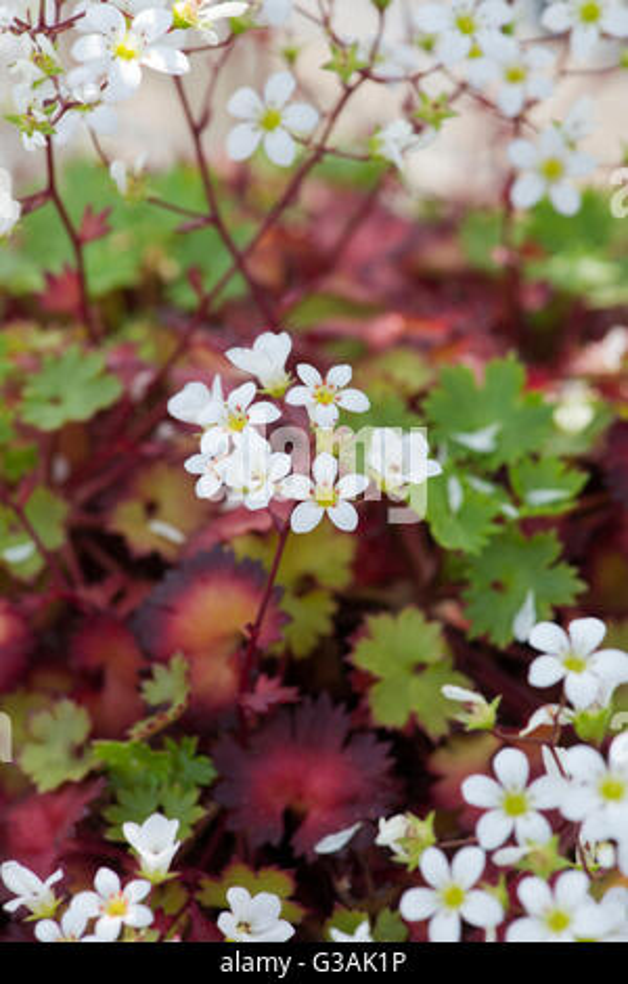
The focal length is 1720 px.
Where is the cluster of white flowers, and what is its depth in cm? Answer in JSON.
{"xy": [273, 470], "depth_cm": 22.5}
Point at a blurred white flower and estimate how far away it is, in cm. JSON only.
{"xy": [268, 120], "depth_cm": 26.6}
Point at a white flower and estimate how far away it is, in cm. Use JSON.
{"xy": [451, 895], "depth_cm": 21.6}
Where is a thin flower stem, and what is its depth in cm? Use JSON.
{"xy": [216, 206], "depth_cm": 29.5}
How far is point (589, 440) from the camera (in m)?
0.306
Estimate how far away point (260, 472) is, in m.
0.227
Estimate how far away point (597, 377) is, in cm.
33.0
